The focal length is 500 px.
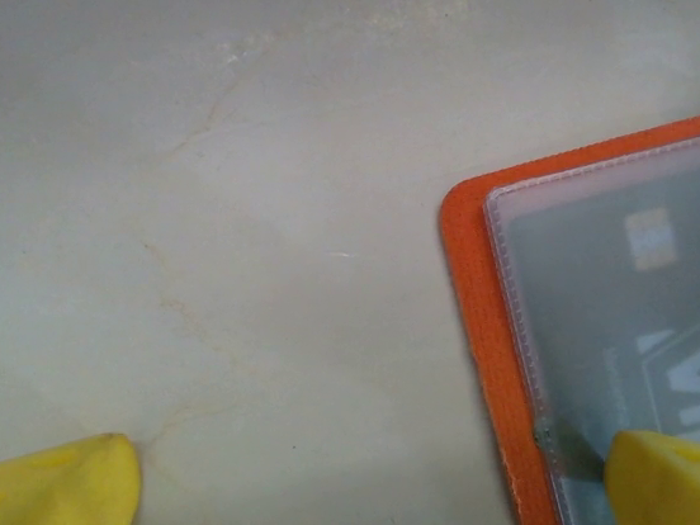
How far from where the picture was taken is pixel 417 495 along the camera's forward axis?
9.6 centimetres

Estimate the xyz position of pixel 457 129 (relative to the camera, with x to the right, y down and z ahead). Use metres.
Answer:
(0.021, -0.026, 0.100)

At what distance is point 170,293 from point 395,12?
0.071 meters

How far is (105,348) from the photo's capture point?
0.314 ft

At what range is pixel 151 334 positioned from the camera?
3.78 inches

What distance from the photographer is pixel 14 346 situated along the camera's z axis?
9.5cm

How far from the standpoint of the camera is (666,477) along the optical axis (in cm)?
7.4

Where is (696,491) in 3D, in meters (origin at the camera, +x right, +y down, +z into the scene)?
(0.048, 0.032, 0.067)

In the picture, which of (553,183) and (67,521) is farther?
(553,183)

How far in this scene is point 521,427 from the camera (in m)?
0.096

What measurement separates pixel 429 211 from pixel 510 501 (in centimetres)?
6.0

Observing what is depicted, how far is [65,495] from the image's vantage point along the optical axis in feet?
0.245

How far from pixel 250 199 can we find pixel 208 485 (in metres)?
0.056

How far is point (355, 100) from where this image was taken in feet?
0.326

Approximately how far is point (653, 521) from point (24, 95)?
13.5 centimetres

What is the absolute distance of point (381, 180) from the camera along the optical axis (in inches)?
3.89

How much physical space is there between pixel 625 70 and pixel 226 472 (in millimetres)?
114

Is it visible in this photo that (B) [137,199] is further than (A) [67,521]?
Yes

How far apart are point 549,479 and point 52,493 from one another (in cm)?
8.6

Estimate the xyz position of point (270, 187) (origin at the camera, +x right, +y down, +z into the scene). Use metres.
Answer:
(-0.015, -0.015, 0.098)
